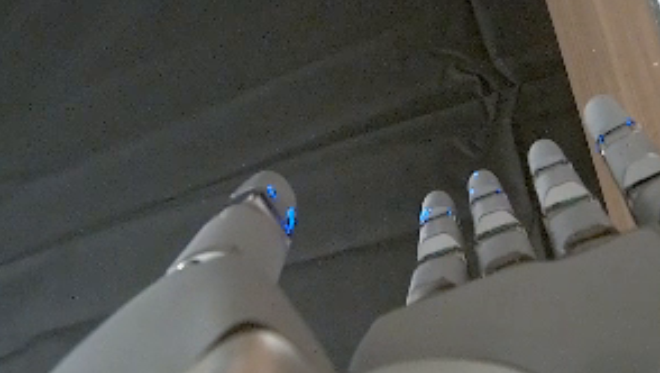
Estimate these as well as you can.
Question: Which one is closer to the lens, the point at (230, 95) or the point at (3, 41), in this image?
Answer: The point at (230, 95)

Question: Is the point at (438, 52) nearer to the camera than the point at (90, 147), or the other way round?
Answer: The point at (438, 52)

Question: Where along the depth axis is the point at (407, 16), counting from the camera, in metres?
Answer: 0.515 meters

Question: Quick one: depth of the point at (129, 228), in metres?
Answer: 0.604 meters

Question: I want to know how far the point at (3, 59) is from the camera. Give it in metres.
Answer: 0.719 meters

Question: how far apart the point at (407, 16) and the point at (3, 59)
Give it in metres.
Answer: 0.525 meters

